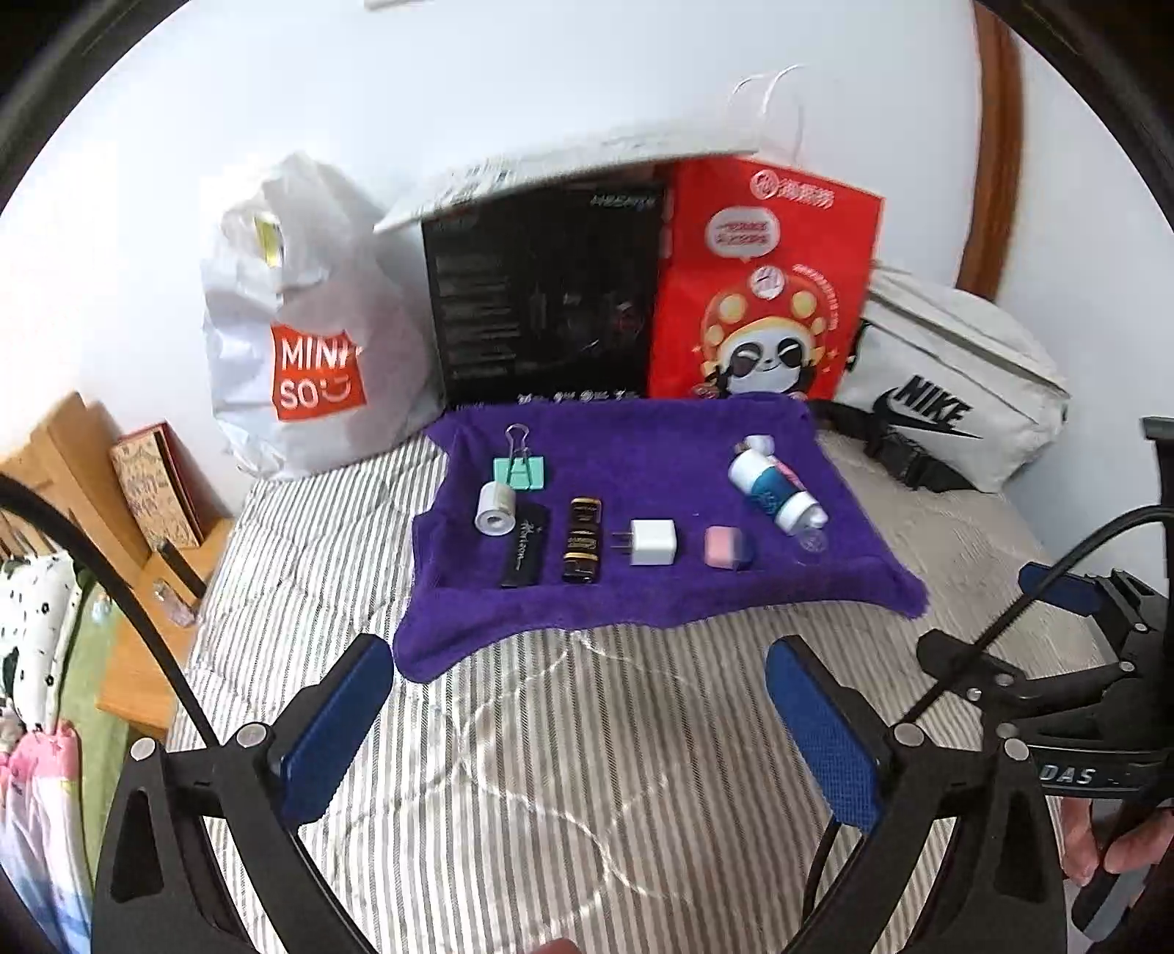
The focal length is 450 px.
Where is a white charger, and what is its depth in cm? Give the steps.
Location: (652, 541)
Edge pixels: (644, 519), (644, 566)
Span in pixels = 566 - 519 = 47 px
Real span ≈ 3.3 cm
Distance from the camera = focal length * real span / span in pixels = 450 * 3.3 / 47 = 31.6 cm
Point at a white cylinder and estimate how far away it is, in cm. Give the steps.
Location: (495, 507)
Edge pixels: (491, 536), (503, 483)
Span in pixels = sqrt((503 - 491)^2 + (536 - 483)^2) = 54 px
Real span ≈ 4.2 cm
Distance from the camera = focal length * real span / span in pixels = 450 * 4.2 / 54 = 35.0 cm
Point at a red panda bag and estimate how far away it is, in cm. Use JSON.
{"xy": [763, 293], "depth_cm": 36.9}
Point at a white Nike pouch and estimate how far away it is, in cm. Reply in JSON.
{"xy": [946, 382], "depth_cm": 35.8}
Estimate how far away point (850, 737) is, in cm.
6.5
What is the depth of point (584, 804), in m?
0.21
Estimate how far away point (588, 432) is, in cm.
41.4
